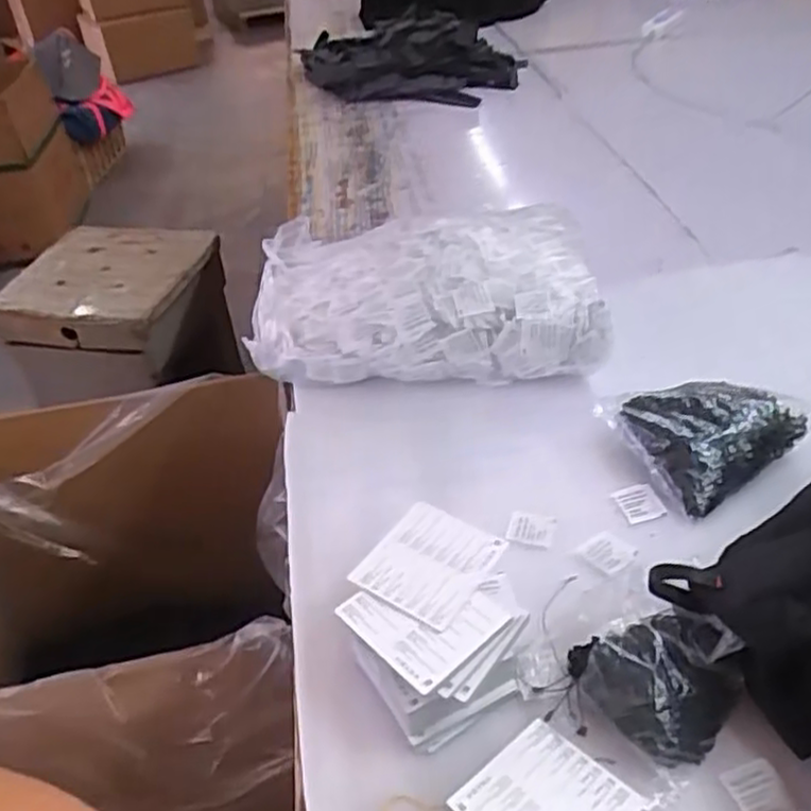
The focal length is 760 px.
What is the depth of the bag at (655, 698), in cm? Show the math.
Opposite edges: (570, 675), (740, 675)
Physical size ≈ 12.2 cm
Apparent size = 740 − 570 = 170 px
Depth = focal length × physical size ÷ apparent size = 760 × 12.2 ÷ 170 = 54.5 cm
